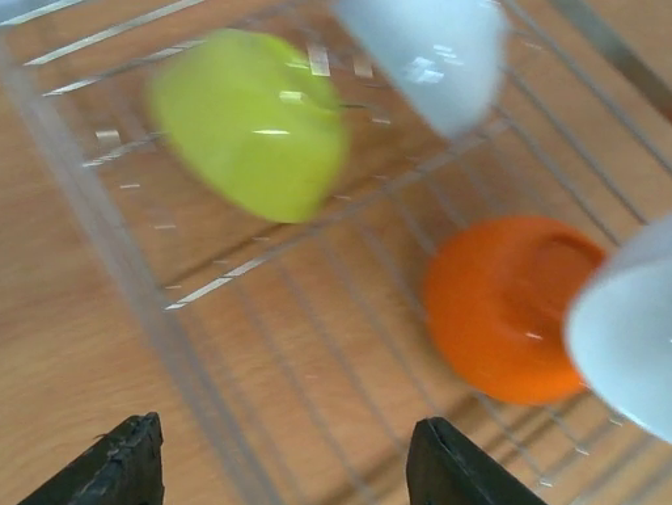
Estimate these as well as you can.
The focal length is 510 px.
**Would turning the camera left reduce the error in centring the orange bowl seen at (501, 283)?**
No

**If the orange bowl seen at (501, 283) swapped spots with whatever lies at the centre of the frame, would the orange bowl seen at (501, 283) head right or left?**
Left

